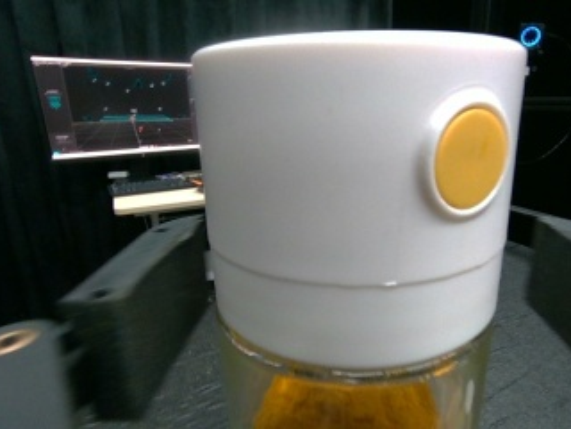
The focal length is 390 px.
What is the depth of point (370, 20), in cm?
197.0
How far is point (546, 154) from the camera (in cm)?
116.3
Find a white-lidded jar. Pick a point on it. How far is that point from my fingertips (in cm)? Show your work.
Where the fingertips would meet: at (361, 240), depth ~ 11.4 cm
White-lidded jar: at (357, 120), depth ~ 5.4 cm
Ahead = object depth - fingertip depth = 5.4 - 11.4 = -6.0 cm
Right of the fingertips ~ -0.6 cm
Down from the fingertips ~ -2.0 cm
Total distance = sqrt(ahead**2 + right**2 + down**2) = sqrt((-6.0)**2 + (-0.6)**2 + (-2.0)**2) = 6.4 cm
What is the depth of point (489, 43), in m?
0.058
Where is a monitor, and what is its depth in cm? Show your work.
Location: (116, 102)
Opposite edges: (113, 59), (117, 156)
Apparent size = sqrt((117 - 113)**2 + (156 - 59)**2) = 97 px
True size ~ 34.1 cm
Depth = focal length * true size / apparent size = 390 * 34.1 / 97 = 137.1 cm
